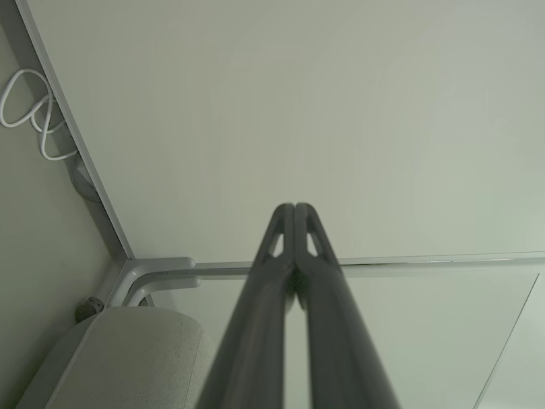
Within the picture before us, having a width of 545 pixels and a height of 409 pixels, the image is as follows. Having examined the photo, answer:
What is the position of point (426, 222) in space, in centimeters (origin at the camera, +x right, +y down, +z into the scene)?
(39.0, 4.5, 80.2)

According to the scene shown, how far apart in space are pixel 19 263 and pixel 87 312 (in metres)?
0.241

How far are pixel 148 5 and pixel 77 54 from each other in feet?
0.575

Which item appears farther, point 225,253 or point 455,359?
point 455,359

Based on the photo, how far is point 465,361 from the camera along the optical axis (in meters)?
1.124

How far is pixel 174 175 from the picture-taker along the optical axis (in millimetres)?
773

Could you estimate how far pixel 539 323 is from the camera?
987 mm

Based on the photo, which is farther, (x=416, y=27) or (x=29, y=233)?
(x=29, y=233)

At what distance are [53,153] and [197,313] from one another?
595mm

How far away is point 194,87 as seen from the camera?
65.4 centimetres

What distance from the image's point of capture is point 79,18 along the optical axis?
1.959 ft

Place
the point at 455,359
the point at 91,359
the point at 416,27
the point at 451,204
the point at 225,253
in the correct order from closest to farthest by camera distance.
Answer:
the point at 416,27 → the point at 91,359 → the point at 451,204 → the point at 225,253 → the point at 455,359

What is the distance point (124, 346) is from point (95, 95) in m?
0.502

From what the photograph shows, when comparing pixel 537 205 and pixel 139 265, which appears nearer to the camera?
pixel 537 205

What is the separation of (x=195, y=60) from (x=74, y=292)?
1.983 ft

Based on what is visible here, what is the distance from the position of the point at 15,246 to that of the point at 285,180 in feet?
1.786

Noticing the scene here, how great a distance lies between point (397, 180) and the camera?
2.434ft

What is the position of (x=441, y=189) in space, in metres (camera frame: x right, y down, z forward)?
(0.403, -0.035, 0.746)

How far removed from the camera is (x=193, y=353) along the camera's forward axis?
68.2 centimetres

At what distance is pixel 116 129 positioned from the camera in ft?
2.356

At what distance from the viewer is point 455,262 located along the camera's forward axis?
2.846 ft

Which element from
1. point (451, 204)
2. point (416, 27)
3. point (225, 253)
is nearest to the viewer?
point (416, 27)

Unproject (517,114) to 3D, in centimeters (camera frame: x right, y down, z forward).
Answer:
(51.4, -19.0, 63.0)
